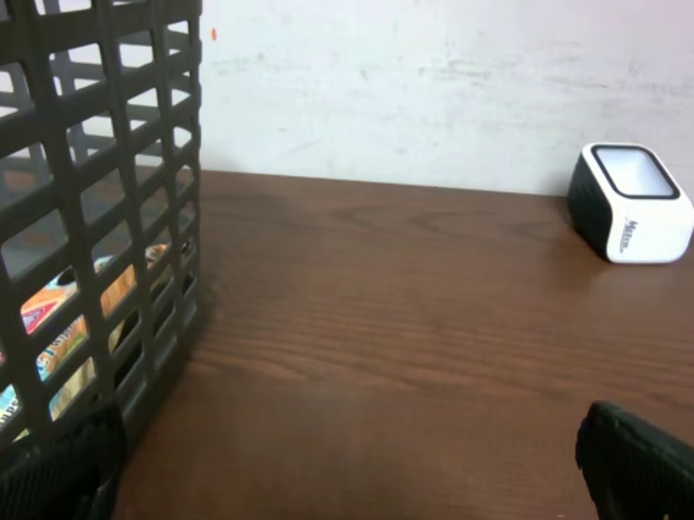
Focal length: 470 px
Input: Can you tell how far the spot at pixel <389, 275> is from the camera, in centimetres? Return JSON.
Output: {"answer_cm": 42.5}
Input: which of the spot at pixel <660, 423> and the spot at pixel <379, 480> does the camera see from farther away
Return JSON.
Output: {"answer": "spot at pixel <660, 423>"}
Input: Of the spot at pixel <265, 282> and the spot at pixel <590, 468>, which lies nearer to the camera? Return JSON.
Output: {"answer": "spot at pixel <590, 468>"}
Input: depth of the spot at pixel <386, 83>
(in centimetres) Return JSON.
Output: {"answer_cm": 52.4}
